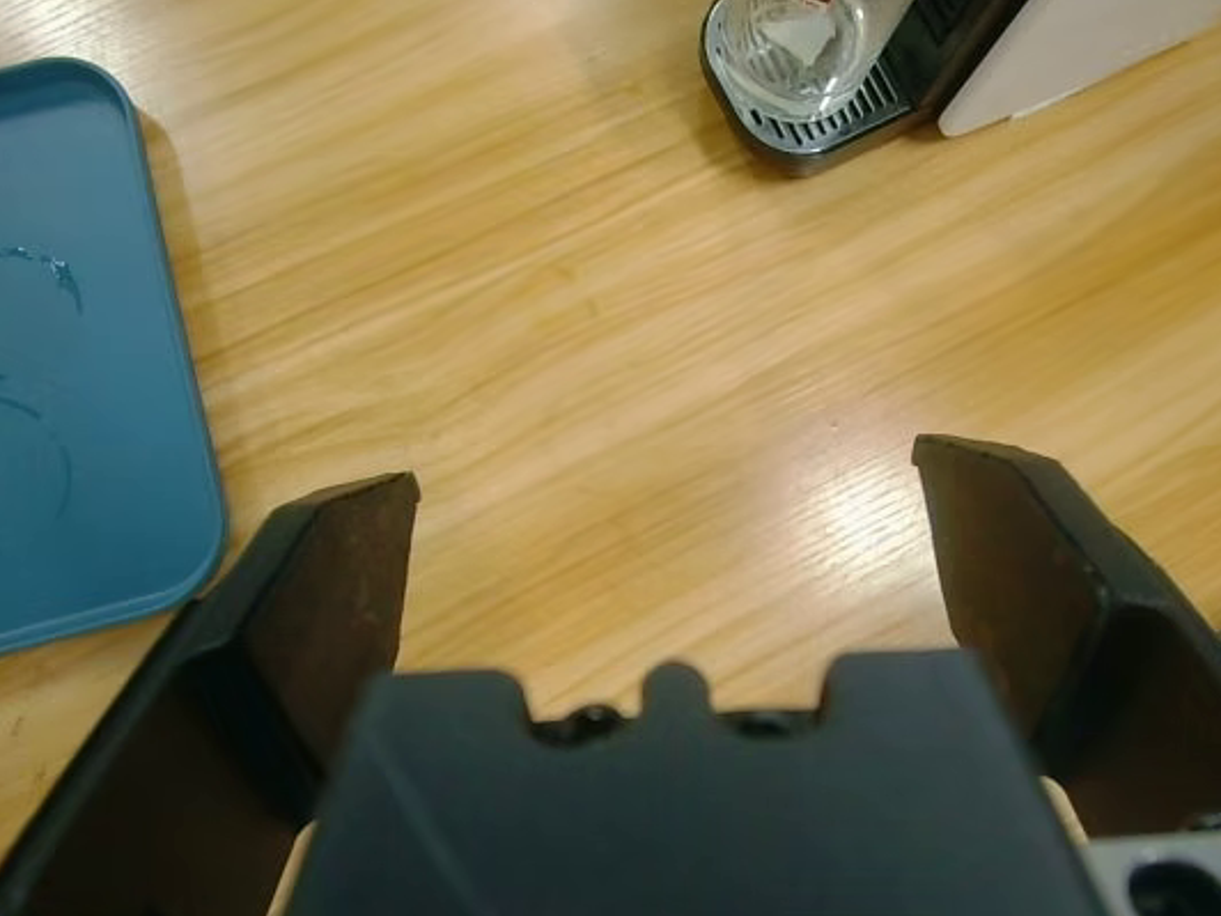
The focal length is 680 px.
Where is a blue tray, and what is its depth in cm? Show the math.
Pixel: (63, 483)
Endpoints: (66, 60), (66, 634)
Apparent size = 634 - 60 = 574 px
Physical size ≈ 23.8 cm
Distance from the camera = focal length · physical size / apparent size = 680 · 23.8 / 574 = 28.2 cm
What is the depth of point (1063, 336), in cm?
32.9
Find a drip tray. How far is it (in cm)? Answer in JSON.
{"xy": [804, 148], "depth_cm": 29.4}
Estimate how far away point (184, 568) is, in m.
0.273
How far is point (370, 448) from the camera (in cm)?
28.8
